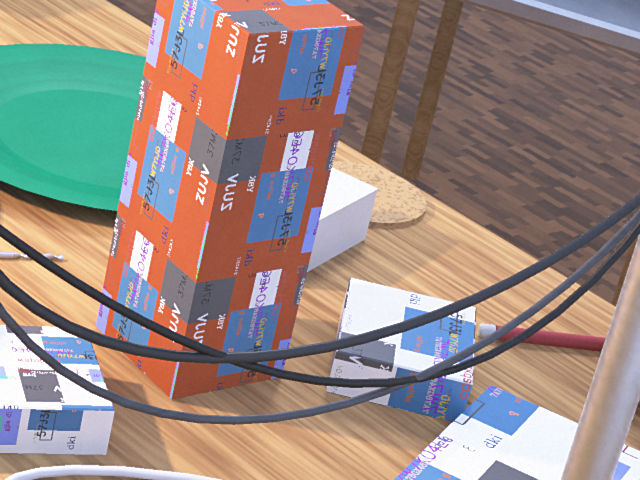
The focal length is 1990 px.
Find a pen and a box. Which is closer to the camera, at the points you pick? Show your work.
Pen: pixel (548, 338), depth ≈ 116.1 cm
Box: pixel (227, 179), depth ≈ 97.2 cm
Compare the depths: 97.2 < 116.1
Answer: box
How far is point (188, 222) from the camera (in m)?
0.993
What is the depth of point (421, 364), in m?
1.060
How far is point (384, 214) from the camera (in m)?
1.268
